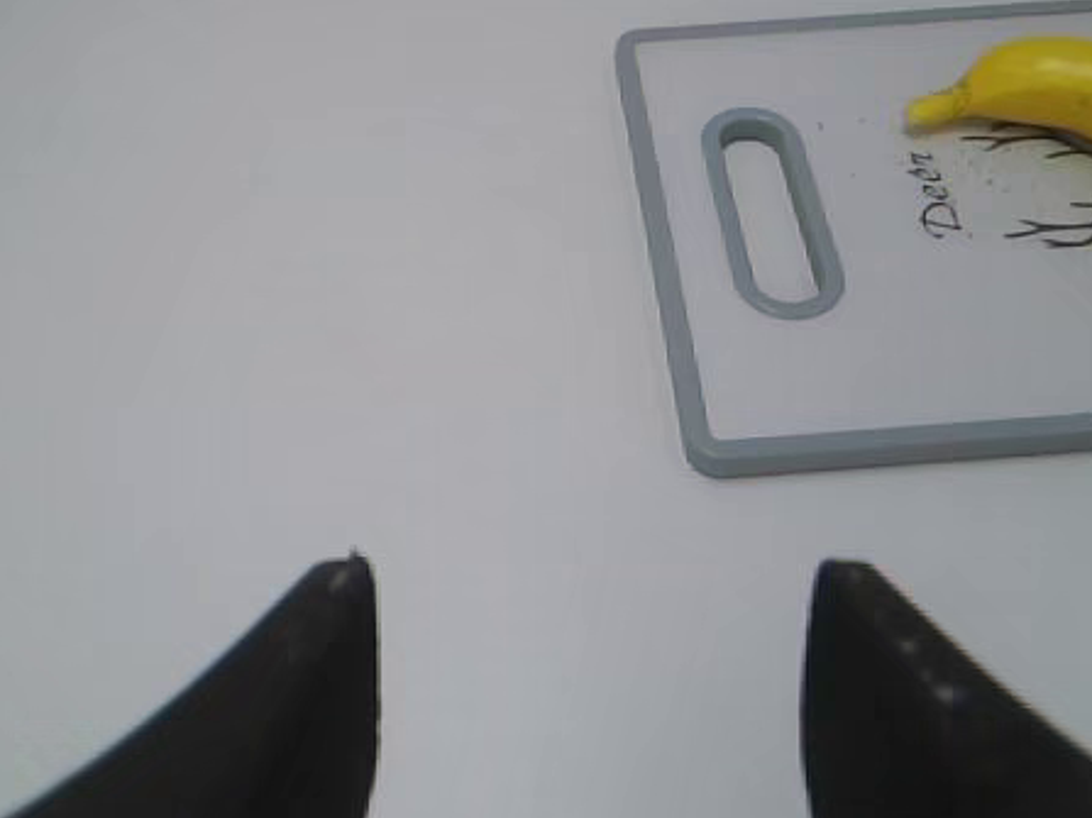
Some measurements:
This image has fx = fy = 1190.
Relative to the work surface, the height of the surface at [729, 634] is 0.0 in.
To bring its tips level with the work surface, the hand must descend 8.7 in.
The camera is 13.2 in above the work surface.
